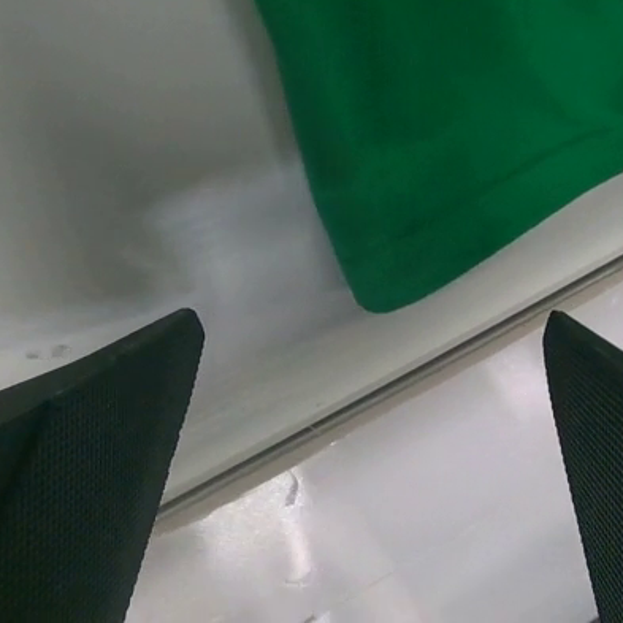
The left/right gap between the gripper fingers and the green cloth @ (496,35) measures 3.0 cm right.
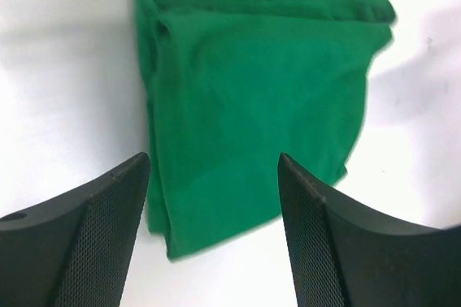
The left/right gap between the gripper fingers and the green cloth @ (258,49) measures 2.8 cm right.
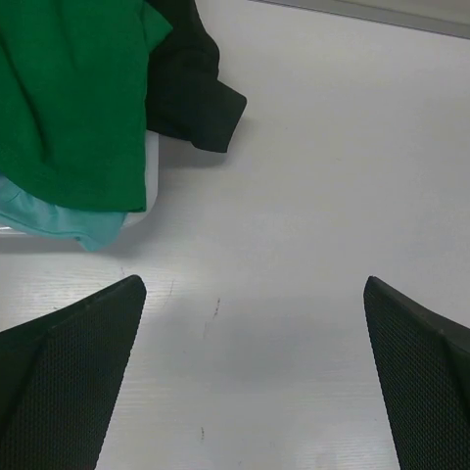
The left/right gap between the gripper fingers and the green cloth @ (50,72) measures 15.2 cm left.
